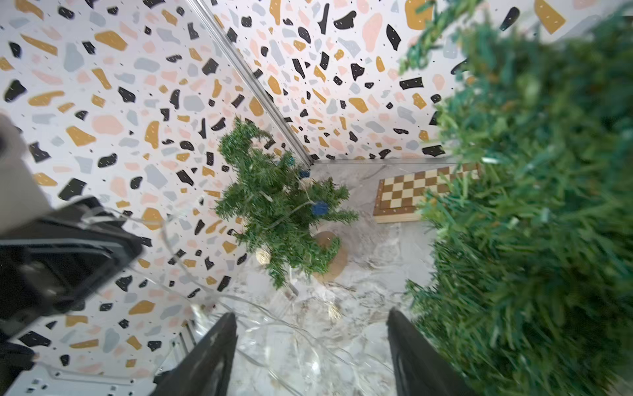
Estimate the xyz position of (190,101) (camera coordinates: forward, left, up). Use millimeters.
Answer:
(715, 391, 286)

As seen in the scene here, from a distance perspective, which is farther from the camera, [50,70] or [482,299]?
[50,70]

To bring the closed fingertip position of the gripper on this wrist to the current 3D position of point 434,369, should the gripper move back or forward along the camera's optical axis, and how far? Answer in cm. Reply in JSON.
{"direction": "back", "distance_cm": 3.2}

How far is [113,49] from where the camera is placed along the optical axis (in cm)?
59.1

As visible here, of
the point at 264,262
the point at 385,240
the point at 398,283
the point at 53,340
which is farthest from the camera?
the point at 53,340

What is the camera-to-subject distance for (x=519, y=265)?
0.141 m

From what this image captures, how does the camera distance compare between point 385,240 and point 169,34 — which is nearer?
point 385,240

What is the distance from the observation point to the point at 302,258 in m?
0.461

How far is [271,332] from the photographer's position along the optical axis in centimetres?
54.6

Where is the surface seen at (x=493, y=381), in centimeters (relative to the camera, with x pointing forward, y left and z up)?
(14.4, -11.9, -11.3)

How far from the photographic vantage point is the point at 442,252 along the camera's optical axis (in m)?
0.230

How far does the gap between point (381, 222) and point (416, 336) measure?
0.504m

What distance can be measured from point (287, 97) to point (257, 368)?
29.82 inches

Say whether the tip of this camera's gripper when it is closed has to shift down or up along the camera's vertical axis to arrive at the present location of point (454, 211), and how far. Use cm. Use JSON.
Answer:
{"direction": "up", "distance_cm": 4.2}

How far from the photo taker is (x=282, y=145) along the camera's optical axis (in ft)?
3.075

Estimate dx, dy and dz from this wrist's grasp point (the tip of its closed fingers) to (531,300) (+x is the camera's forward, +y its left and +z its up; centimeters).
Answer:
(3.5, -12.9, -0.6)

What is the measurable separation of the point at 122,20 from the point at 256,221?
26.02 inches

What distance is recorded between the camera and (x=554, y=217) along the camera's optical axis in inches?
4.05

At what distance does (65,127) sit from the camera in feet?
1.808

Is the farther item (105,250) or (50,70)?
(50,70)

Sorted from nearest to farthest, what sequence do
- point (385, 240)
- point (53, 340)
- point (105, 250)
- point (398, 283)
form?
point (105, 250)
point (398, 283)
point (385, 240)
point (53, 340)

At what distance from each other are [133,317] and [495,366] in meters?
0.873

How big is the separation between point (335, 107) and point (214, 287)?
728mm

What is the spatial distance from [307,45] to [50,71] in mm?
625

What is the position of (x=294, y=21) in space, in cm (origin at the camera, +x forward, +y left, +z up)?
(56.7, 4.4, 41.8)

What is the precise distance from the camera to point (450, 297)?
0.167 meters

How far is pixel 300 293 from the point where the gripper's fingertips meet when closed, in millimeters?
510
